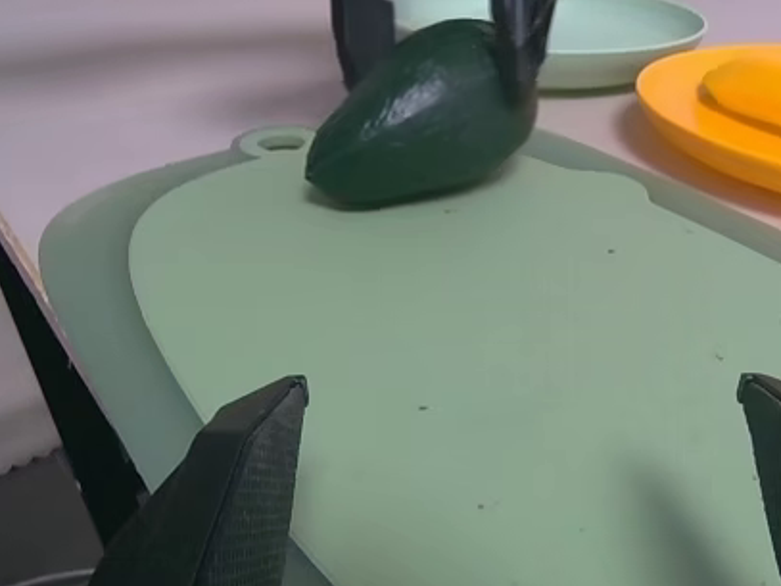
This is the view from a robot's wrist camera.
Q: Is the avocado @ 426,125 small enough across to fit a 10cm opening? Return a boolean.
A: True
